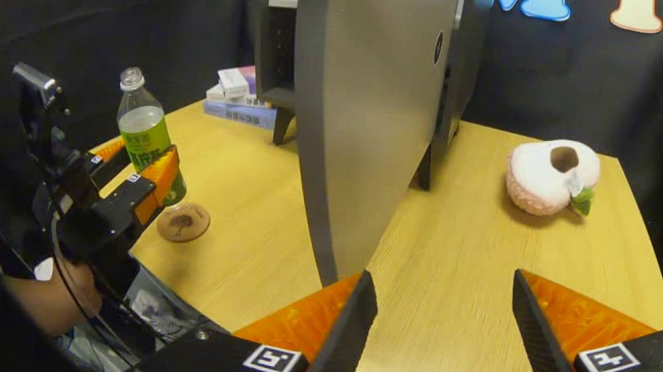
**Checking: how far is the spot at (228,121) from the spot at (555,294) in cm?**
approx 76.8 centimeters

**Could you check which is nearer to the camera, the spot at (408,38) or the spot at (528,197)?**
The spot at (408,38), it seems.

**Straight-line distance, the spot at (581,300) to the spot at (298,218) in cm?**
Close to 43.9 centimeters.

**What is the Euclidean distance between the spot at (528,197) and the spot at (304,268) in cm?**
Just about 35.4 centimeters.

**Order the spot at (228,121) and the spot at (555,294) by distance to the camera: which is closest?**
The spot at (555,294) is the nearer one.

